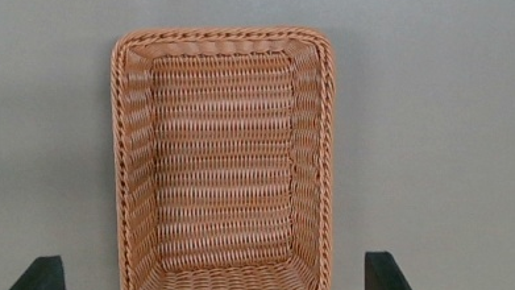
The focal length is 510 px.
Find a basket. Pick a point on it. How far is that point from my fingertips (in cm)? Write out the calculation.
Where the fingertips would meet: pixel (216, 262), depth ≈ 16.4 cm
Basket: pixel (221, 111), depth ≈ 61.4 cm
Ahead = object depth - fingertip depth = 61.4 - 16.4 = 45.0 cm
Right of the fingertips ≈ -2.2 cm
Down from the fingertips ≈ -1.9 cm
Distance = √(ahead² + right² + down²) = √(45.0² + (-2.2)² + (-1.9)²) = 45.1 cm
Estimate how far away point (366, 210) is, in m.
0.645
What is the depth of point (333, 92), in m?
0.562
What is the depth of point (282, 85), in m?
0.613
